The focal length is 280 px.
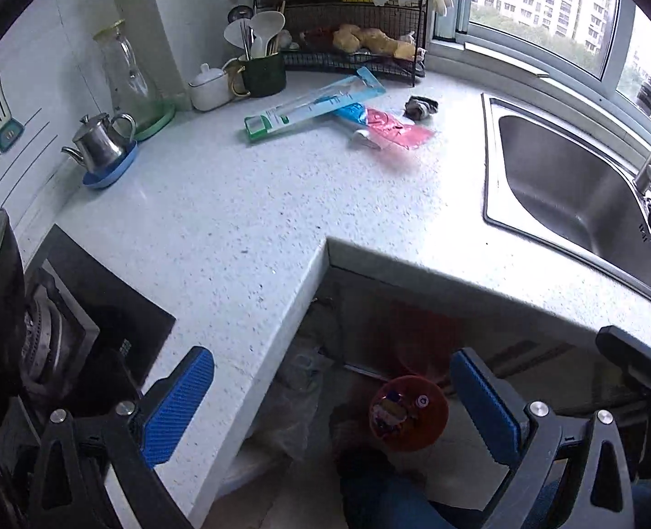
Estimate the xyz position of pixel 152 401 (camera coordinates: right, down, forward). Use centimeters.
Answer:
(-5.5, 4.3, 6.9)

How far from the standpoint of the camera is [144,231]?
0.298 meters

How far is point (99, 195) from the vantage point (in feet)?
1.187

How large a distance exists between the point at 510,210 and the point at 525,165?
361mm

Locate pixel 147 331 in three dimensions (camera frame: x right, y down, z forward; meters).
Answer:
(-0.170, 0.063, 0.223)

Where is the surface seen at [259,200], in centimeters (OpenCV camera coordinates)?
(-7.5, -7.2, 30.3)

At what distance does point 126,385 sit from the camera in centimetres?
19.5

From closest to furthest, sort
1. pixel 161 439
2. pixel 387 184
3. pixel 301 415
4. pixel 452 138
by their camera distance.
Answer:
pixel 161 439, pixel 387 184, pixel 452 138, pixel 301 415

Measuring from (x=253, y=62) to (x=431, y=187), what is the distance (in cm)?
38.0

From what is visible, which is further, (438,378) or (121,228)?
(438,378)

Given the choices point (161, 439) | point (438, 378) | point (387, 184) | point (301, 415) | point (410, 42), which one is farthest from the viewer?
point (301, 415)

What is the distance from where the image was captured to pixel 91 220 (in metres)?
0.329

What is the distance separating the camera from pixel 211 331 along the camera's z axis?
0.225m

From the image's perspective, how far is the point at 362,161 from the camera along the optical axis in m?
0.326

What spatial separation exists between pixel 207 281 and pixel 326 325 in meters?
0.339

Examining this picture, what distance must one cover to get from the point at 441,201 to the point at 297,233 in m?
0.160

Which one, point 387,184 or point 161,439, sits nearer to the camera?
point 161,439

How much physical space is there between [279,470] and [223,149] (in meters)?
0.937

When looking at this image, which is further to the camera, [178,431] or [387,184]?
[387,184]

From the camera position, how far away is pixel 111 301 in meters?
0.243

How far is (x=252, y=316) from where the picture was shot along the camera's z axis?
0.760 feet

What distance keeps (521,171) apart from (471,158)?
0.325 metres

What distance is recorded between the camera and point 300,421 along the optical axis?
72.6 cm
